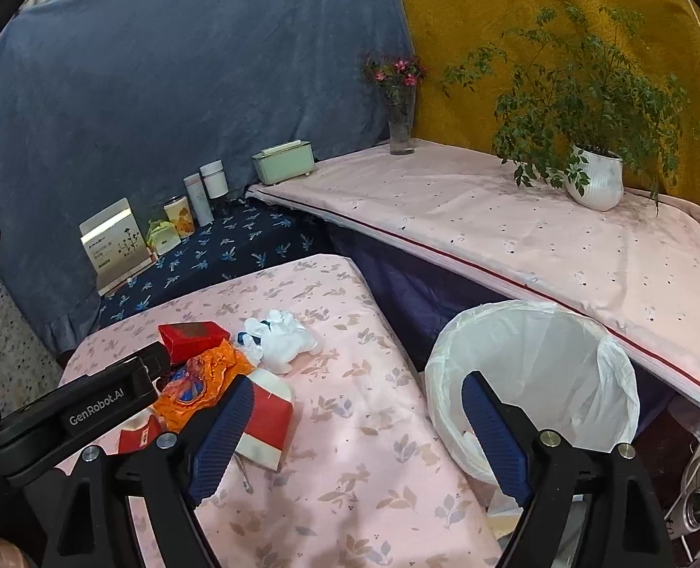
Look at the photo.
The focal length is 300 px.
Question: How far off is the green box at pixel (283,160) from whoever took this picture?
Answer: 92.2 cm

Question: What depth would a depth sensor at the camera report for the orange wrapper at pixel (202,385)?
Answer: 30.3 cm

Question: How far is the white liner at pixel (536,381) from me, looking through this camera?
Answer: 38.5 cm

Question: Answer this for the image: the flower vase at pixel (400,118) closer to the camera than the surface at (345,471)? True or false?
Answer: false

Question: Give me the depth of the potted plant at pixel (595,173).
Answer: 46.7 cm

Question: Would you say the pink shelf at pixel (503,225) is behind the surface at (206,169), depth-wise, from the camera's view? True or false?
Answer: false

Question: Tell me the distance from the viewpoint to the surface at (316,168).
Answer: 105.7 cm

